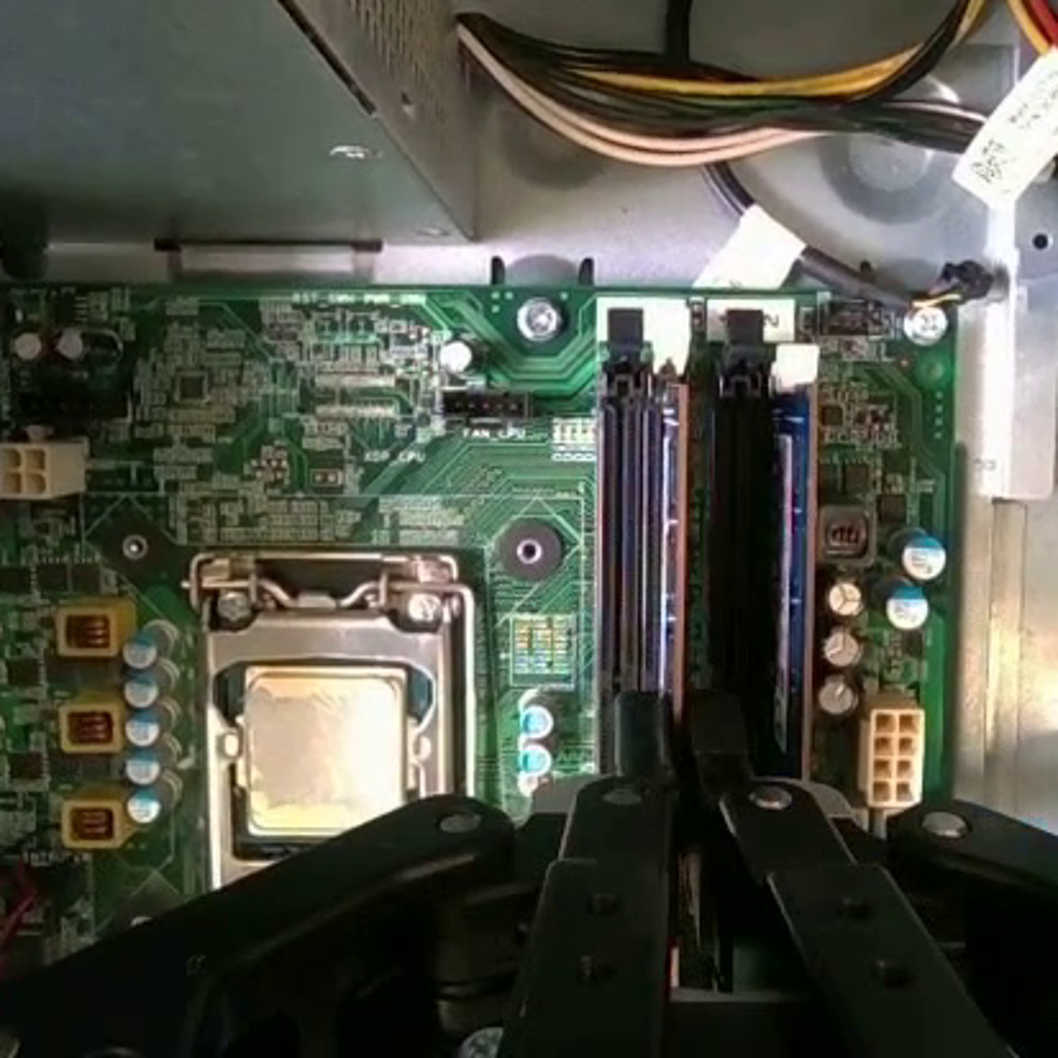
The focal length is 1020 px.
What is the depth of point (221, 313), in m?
0.189
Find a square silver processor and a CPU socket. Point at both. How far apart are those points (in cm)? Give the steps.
Square silver processor: pixel (326, 726), depth: about 18.9 cm
CPU socket: pixel (336, 654), depth: about 18.8 cm
Difference across the image: about 1.4 cm
Depth difference = 18.9 - 18.8 = 0.1 cm
Total distance = sqrt(difference across the image^2 + depth difference^2) = sqrt(1.4^2 + 0.1^2) = 1.4 cm
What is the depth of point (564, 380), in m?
0.190
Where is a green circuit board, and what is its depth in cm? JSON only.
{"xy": [275, 418], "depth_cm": 19.0}
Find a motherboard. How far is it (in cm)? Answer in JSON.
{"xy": [172, 582], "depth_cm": 19.1}
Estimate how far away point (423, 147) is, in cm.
13.5
